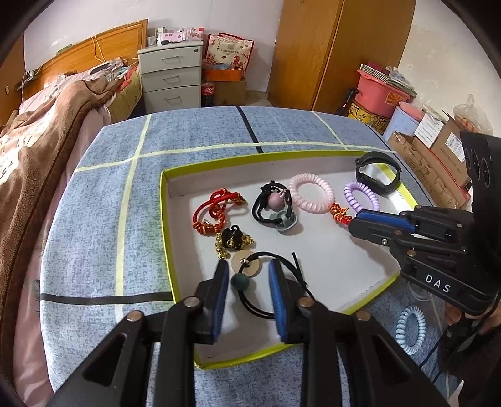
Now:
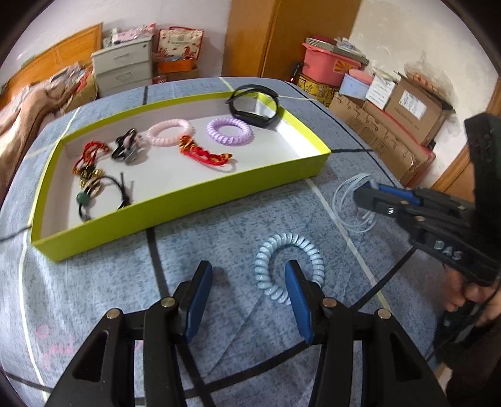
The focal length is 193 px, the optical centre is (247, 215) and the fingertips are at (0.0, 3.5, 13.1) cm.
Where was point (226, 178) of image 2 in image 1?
[396, 273]
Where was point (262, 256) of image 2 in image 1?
[401, 326]
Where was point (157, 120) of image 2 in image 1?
[291, 171]
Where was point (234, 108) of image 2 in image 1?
[358, 169]
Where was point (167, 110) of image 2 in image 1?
[301, 162]
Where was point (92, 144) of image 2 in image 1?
[223, 195]
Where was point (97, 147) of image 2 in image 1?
[228, 199]
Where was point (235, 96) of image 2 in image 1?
[363, 163]
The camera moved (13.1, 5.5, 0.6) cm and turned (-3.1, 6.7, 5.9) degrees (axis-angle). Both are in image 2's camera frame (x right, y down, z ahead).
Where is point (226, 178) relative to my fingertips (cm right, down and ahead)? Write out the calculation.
In image 1: (396, 273)
Lens distortion: too large to triangulate
Depth by eye ≈ 12.8 cm
Right of the camera = (x - centre x) · depth / focal length = (226 - 247) · 12.8 / 193 = -1.4 cm
Down from the camera = (y - centre y) · depth / focal length = (178 - 215) · 12.8 / 193 = -2.5 cm
Offset = (right, down, depth) - fingertips = (-1.4, -2.5, 12.8) - (0.0, 3.5, 13.1) = (-1.4, -6.0, -0.3) cm
Would closing now pinch that exact spot? no
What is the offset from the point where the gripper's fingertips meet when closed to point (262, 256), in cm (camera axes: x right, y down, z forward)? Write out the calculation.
In image 1: (401, 326)
Lens distortion: too large to triangulate
Depth by eye ≈ 12.9 cm
Right of the camera = (x - centre x) · depth / focal length = (262 - 247) · 12.9 / 193 = 1.0 cm
Down from the camera = (y - centre y) · depth / focal length = (256 - 215) · 12.9 / 193 = 2.7 cm
Offset = (right, down, depth) - fingertips = (1.0, 2.7, 12.9) - (0.0, 3.5, 13.1) = (1.0, -0.8, -0.2) cm
Would closing now pinch that exact spot? yes
